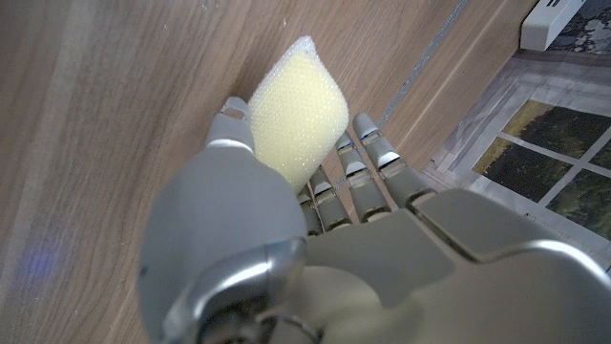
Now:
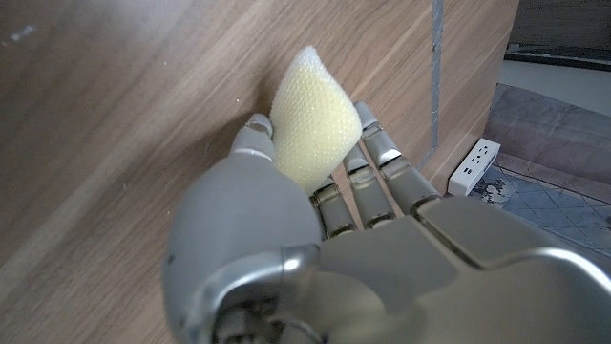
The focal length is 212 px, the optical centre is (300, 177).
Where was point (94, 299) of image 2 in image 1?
[106, 74]
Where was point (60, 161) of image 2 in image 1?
out of view
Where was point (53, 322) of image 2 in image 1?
[84, 90]
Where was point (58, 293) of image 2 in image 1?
[75, 60]
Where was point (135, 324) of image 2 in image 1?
[151, 112]
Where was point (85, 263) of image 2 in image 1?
[82, 30]
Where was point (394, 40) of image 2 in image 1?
out of view
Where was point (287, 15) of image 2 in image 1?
out of view
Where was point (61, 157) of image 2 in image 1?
out of view
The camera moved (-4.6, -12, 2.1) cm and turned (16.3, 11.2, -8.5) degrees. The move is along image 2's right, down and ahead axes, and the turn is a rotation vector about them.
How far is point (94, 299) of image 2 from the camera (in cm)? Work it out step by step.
In image 1: (106, 74)
Lens distortion: small, but non-square pixels can throw off triangulation
Depth by eye ≈ 12.9 cm
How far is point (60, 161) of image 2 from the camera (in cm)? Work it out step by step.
In image 1: out of view, so can't triangulate
Depth by eye ≈ 9.6 cm
